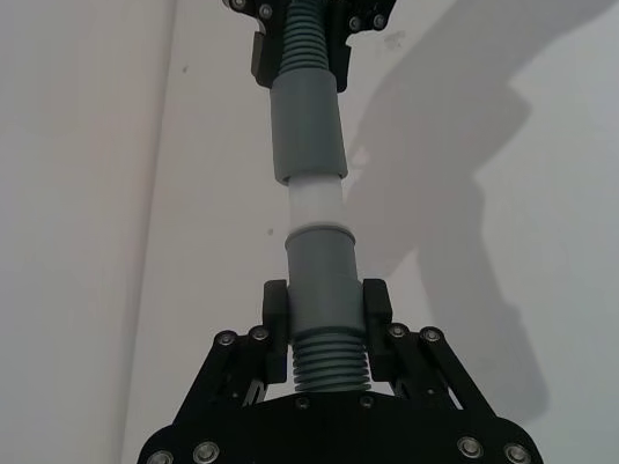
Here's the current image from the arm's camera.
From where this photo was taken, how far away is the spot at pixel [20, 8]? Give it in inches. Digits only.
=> 17.3
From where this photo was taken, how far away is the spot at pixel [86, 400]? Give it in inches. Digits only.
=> 15.0
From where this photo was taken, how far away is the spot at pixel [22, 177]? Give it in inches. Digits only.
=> 16.1
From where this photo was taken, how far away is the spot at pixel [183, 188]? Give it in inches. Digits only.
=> 17.3
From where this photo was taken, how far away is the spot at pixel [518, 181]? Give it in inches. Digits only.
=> 11.0
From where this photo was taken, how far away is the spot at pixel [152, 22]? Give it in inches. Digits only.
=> 22.9
